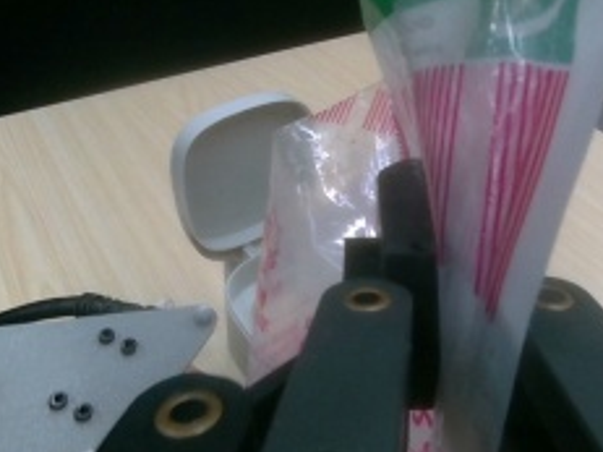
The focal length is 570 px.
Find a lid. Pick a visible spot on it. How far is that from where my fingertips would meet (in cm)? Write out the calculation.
Where the fingertips would meet: pixel (414, 197), depth ~ 11.2 cm
Lid: pixel (223, 145), depth ~ 25.6 cm
Forward = object depth - fingertip depth = 25.6 - 11.2 = 14.4 cm
Right of the fingertips ~ -7.5 cm
Down from the fingertips ~ -1.5 cm
Straight-line distance = sqrt(forward**2 + right**2 + down**2) = sqrt(14.4**2 + (-7.5)**2 + (-1.5)**2) = 16.3 cm
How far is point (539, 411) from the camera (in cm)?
6.1
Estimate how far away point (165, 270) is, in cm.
40.6
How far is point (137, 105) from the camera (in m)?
0.575
